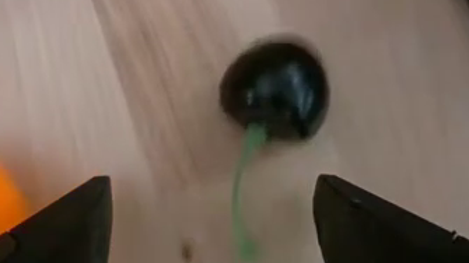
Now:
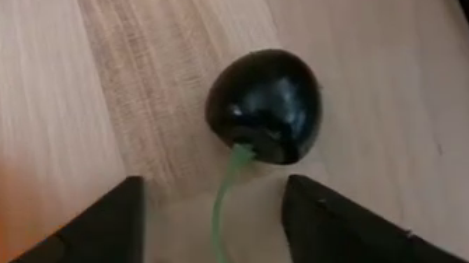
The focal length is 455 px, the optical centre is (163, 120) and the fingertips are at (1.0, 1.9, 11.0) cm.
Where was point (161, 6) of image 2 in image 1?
[171, 3]
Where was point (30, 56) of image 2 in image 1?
[51, 57]
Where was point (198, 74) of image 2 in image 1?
[209, 63]
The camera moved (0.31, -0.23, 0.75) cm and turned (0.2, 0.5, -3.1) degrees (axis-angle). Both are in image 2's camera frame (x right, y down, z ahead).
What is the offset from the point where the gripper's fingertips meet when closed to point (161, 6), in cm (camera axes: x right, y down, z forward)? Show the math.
Same point in image 1: (171, 3)
Lens distortion: small
Corrected for the turn = (171, 3) rotated by (-0.2, -0.5, 3.1) degrees = (173, 5)
Parallax in x = 173 - 161 = 12 px
Pixels from centre = 173 - 163 = 10 px
Depth = (focal length × move right - pixels from centre × move ahead) / parallax = (455 × 0.31 - 10 × 0.75) / 12 = (141.05 - 7.5) / 12 = 133.55 / 12 = 11.1 cm
Right of the camera = (x - centre x) × depth / focal length = (161 - 163) × 11.1 / 455 = 0.0 cm
Down from the camera = (y - centre y) × depth / focal length = (6 - 120) × 11.1 / 455 = -2.8 cm
From the fingertips = (right, down, depth) - fingertips = (0.0, -2.8, 11.1) - (1.0, 1.9, 11.0) = (-1.0, -4.7, 0.1) cm
Between the fingers? no
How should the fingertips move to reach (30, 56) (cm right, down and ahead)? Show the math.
Same point in image 1: (51, 57)
Lens distortion: small
Corrected for the turn = (51, 57) rotated by (-0.2, -0.5, 3.1) degrees = (50, 52)
Parallax in x = 50 - 30 = 20 px
Pixels from centre = 50 - 163 = -113 px
Depth = (focal length × move right - pixels from centre × move ahead) / parallax = (455 × 0.31 - (-113) × 0.75) / 20 = (141.05 - (-84.75)) / 20 = 225.8 / 20 = 11.3 cm
Right of the camera = (x - centre x) × depth / focal length = (30 - 163) × 11.3 / 455 = -3.3 cm
Down from the camera = (y - centre y) × depth / focal length = (56 - 120) × 11.3 / 455 = -1.6 cm
From the fingertips = (right, down, depth) - fingertips = (-3.3, -1.6, 11.3) - (1.0, 1.9, 11.0) = (-4.3, -3.5, 0.3) cm
Between the fingers? no
